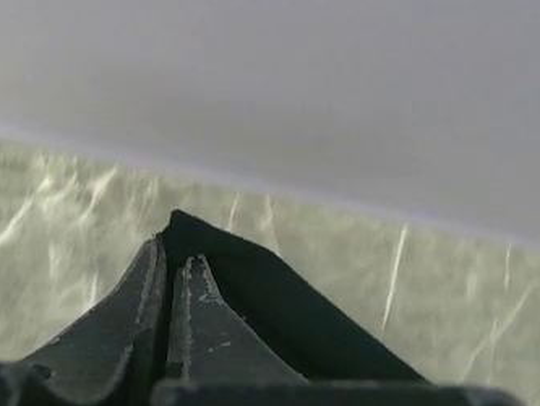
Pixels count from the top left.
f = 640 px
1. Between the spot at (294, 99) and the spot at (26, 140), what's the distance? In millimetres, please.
129
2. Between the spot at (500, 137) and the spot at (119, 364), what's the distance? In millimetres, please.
274
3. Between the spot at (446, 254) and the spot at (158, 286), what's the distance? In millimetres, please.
313
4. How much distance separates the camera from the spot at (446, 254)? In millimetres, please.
398
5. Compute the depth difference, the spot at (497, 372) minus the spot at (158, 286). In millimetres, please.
271
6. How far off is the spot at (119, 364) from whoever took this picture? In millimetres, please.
78
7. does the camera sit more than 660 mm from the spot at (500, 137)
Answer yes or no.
No
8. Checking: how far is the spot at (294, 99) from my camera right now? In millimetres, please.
283
